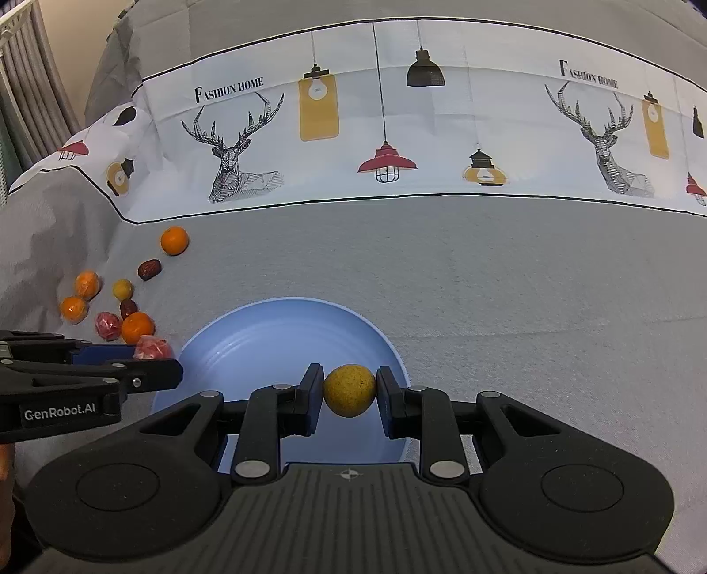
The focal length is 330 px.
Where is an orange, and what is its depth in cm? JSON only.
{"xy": [175, 239], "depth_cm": 37.7}
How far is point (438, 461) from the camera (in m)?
0.060
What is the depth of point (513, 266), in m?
0.302
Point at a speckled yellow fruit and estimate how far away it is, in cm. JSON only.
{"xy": [349, 385], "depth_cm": 12.9}
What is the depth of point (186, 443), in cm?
6.2
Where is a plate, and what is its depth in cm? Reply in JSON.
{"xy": [264, 343], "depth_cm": 27.4}
